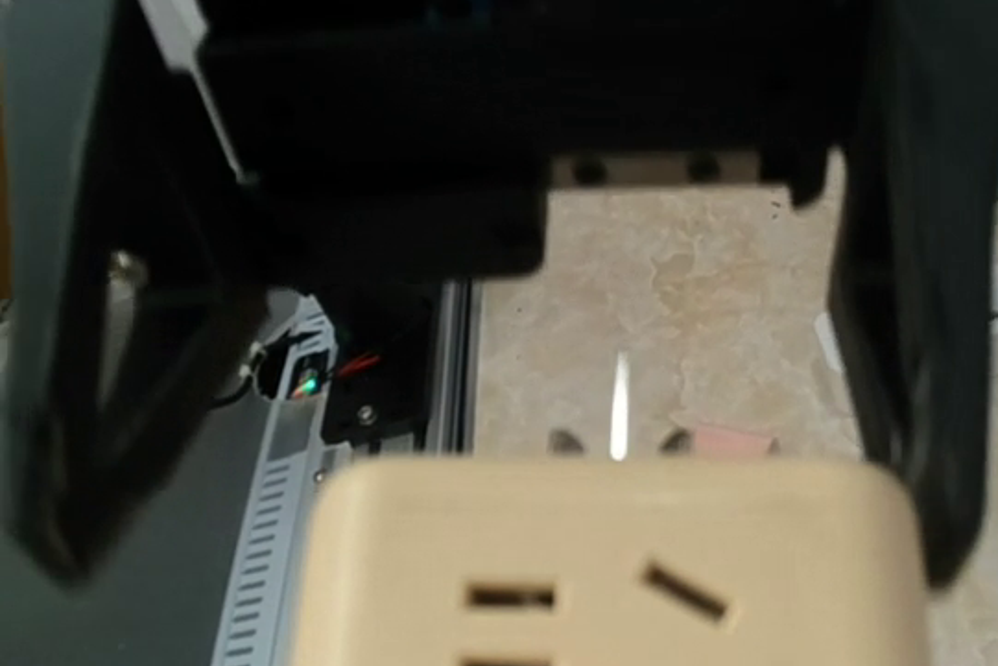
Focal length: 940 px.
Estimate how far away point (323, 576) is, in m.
0.077
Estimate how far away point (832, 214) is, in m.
0.587
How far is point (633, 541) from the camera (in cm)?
7.5
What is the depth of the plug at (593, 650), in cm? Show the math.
Physical size ≈ 5.2 cm
Opposite edges: (294, 650), (926, 650)
Apparent size = 926 - 294 = 632 px
Depth = focal length × physical size / apparent size = 940 × 5.2 / 632 = 7.7 cm
